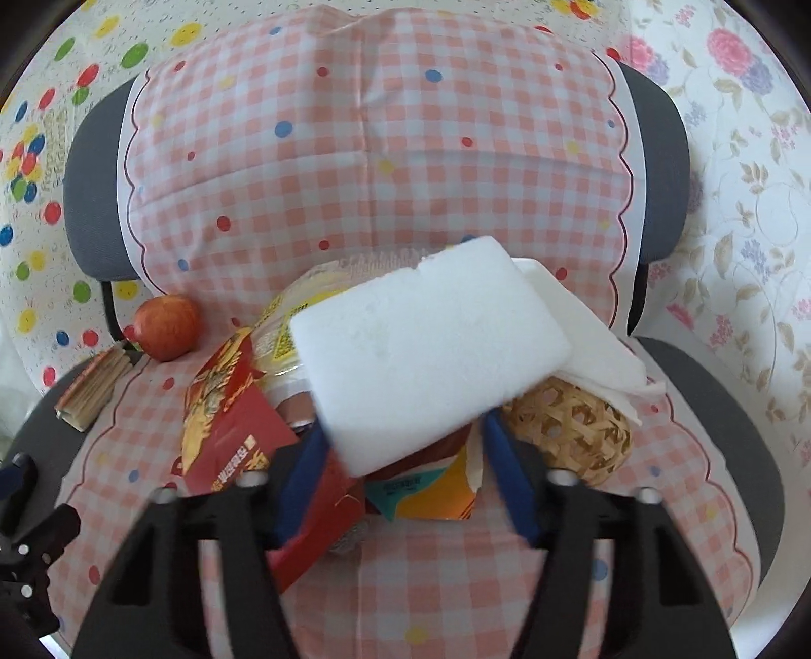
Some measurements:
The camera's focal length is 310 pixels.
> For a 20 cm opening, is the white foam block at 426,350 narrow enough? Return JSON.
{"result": true}
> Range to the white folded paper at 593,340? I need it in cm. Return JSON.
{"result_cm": 15.8}
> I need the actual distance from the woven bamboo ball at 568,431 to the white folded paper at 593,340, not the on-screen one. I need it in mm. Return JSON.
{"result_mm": 63}
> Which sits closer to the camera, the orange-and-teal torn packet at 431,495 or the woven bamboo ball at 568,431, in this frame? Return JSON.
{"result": "woven bamboo ball"}
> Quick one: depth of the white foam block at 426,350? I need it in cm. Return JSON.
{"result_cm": 11.0}
